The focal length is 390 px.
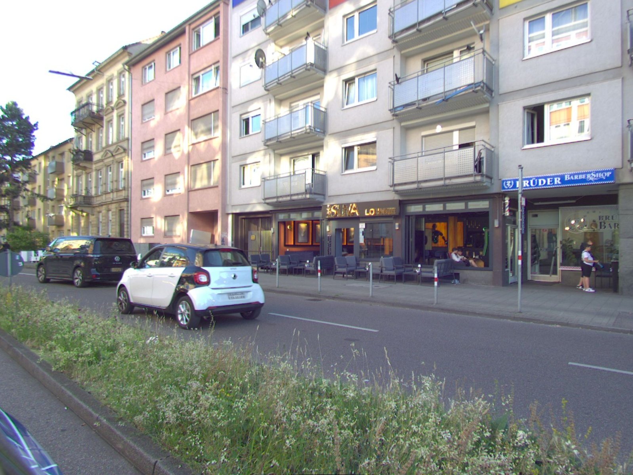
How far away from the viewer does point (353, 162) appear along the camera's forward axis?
17419 mm

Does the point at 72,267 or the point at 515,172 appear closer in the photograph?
the point at 515,172

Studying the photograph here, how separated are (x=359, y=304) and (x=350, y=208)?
6677 mm

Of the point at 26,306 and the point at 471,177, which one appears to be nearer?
the point at 26,306

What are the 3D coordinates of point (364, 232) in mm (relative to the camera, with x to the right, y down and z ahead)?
(2107, -204, 16957)

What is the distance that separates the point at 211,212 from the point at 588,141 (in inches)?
779

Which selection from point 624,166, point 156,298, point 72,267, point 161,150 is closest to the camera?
point 156,298

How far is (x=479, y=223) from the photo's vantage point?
721 inches

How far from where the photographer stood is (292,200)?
18271 millimetres

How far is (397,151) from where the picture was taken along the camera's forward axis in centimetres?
1555

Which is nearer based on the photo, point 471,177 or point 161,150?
point 471,177

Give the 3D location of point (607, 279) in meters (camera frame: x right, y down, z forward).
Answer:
(9.88, 1.39, 13.05)

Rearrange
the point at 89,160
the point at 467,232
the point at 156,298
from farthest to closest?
the point at 89,160 > the point at 467,232 > the point at 156,298

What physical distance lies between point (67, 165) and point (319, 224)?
33415mm

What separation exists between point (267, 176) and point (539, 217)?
12.8 meters

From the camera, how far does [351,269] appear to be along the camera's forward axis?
52.3 feet

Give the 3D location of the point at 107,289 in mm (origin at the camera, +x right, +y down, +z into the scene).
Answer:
(-7521, 1801, 14480)

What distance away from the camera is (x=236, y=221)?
23.2 metres

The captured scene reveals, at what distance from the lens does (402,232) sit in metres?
15.6

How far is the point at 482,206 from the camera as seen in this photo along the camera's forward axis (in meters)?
13.6

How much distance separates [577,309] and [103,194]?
3632 cm

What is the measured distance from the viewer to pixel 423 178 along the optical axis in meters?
13.8

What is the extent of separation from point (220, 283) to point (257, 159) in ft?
51.0
